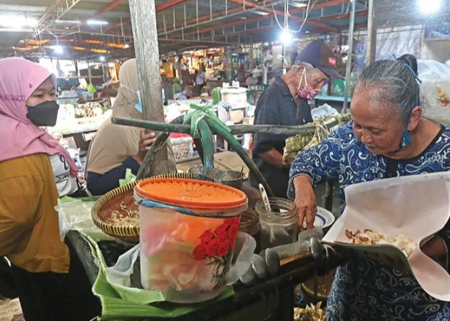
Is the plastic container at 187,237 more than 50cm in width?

No.

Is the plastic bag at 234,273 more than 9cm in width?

Yes.

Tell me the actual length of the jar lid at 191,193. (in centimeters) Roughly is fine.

22cm or so.

